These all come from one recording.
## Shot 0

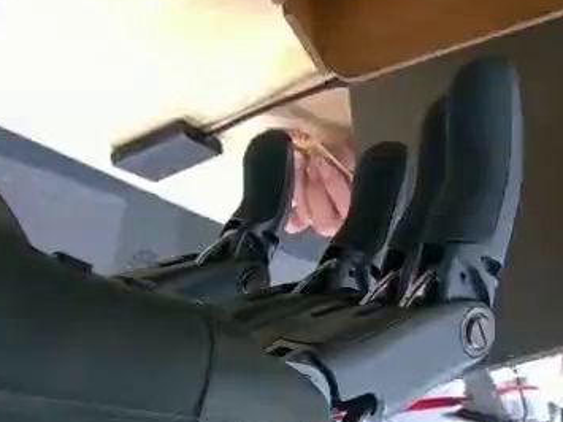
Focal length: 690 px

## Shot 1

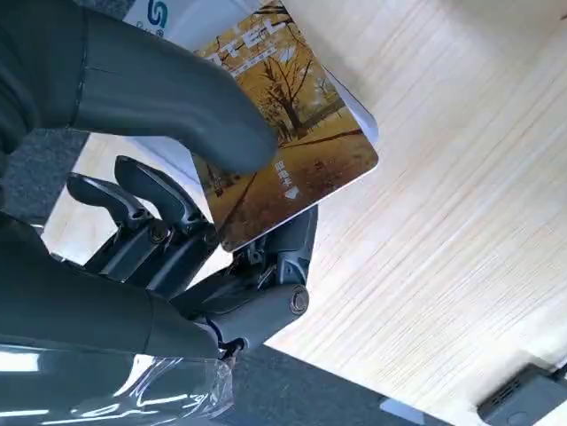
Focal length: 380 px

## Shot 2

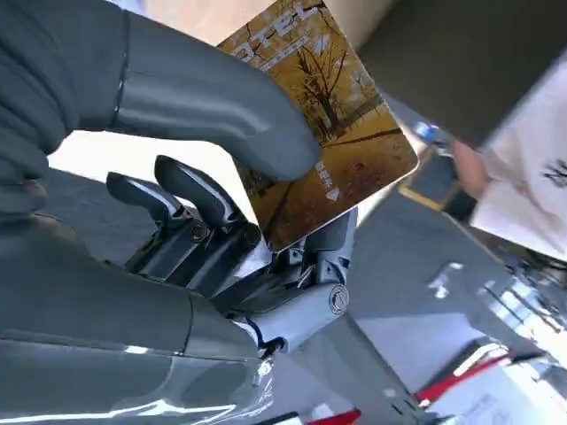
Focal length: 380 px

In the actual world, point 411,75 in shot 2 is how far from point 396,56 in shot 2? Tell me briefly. I'd say 47 mm.
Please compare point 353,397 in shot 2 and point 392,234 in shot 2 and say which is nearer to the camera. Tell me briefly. Point 353,397 in shot 2 is in front.
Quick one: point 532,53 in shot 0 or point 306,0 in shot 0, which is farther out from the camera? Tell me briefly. Point 532,53 in shot 0 is farther.
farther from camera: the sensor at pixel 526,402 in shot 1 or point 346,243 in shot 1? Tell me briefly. My answer is the sensor at pixel 526,402 in shot 1.
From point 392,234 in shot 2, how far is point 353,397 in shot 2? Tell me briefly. 1184 mm
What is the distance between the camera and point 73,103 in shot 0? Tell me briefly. The camera is 510 mm from point 73,103 in shot 0.
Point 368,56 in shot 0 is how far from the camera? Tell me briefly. Estimated at 249 mm.
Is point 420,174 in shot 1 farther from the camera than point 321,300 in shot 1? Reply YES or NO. NO
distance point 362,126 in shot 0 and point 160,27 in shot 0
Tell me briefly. Around 142 mm, point to point.
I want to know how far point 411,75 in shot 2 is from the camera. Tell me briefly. The camera is 356 mm from point 411,75 in shot 2.
